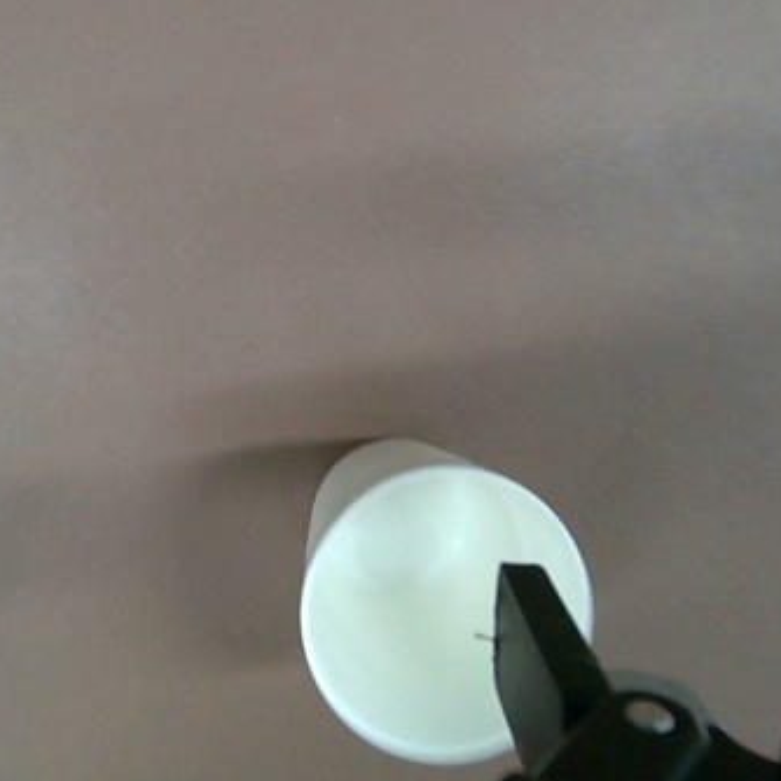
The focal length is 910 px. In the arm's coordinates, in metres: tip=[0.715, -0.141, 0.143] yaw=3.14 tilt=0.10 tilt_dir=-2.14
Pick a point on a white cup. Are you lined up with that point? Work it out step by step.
White cup: pixel (415, 527)
Spot straight below the gripper: (233, 449)
Error right in the picture ≈ 0.062 m
Error up in the picture ≈ -0.029 m
Picture right, in the arm's axes = (cos(yaw), sin(yaw)) = (cos(3.14), sin(3.14)) = (-1.000, 0.002)
Picture up, in the arm's axes = (-sin(yaw), cos(yaw)) = (-0.002, -1.000)
Move = error right · picture right + error up · picture up = 0.062 · (-1.000, 0.002) + (-0.029) · (-0.002, -1.000) = (-0.062, 0.029) m
Target = tip + move = (0.715, -0.141) + (-0.062, 0.029) = (0.653, -0.112) m
Distance to move = √((-0.062)² + 0.029²) = 0.068 m
Lined up (within 0.02 m)? 0.068 ≥ 0.02, so no
